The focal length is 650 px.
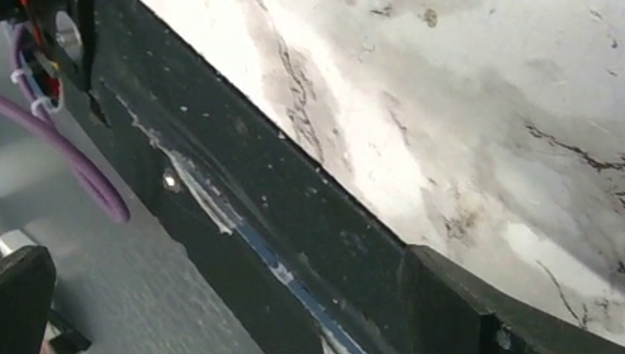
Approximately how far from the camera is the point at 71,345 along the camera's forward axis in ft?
2.28

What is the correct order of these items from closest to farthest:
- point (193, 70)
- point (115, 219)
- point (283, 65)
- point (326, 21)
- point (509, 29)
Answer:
point (509, 29) → point (326, 21) → point (283, 65) → point (193, 70) → point (115, 219)

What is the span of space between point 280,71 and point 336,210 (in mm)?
51

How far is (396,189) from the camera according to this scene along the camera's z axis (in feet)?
0.65

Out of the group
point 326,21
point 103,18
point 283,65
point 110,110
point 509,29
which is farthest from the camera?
point 110,110

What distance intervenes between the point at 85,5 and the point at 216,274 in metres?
0.15

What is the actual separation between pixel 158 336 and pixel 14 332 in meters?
0.35

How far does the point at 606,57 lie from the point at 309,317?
0.528 ft

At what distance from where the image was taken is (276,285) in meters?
0.27

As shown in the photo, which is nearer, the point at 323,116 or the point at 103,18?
the point at 323,116

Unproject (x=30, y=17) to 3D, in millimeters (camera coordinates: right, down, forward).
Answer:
(-166, -94, 370)

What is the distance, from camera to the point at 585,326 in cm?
16.3

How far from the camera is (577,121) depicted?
0.472 ft

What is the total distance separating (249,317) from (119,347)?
0.978 feet

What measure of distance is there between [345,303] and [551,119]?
11.9cm

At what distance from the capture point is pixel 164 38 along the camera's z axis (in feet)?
0.91

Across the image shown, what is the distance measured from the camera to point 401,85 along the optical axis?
179mm

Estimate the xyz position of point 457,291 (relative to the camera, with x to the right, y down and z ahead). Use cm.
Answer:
(2.4, 2.0, 11.5)

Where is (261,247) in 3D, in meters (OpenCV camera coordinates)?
(-0.022, 0.030, 0.275)

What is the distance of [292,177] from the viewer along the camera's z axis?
240 millimetres

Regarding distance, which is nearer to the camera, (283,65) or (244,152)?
(283,65)

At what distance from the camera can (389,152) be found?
19.3 cm
